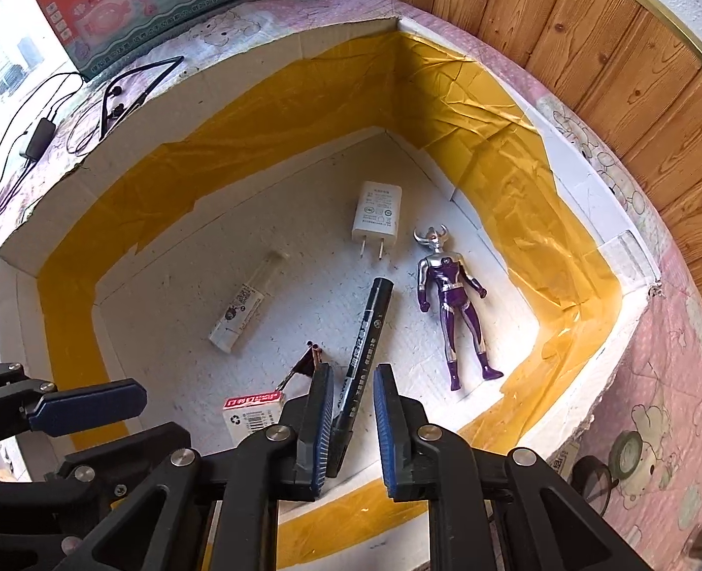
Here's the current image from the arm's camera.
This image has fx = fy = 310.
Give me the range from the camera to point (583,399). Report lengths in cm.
around 8.6 centimetres
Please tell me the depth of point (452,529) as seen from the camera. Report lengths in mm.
around 45 millimetres
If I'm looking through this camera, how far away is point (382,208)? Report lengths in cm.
around 21.2 centimetres
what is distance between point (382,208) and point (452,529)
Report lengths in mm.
around 195 millimetres
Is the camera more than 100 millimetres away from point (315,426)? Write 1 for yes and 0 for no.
0
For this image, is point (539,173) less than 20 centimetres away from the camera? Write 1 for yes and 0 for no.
1
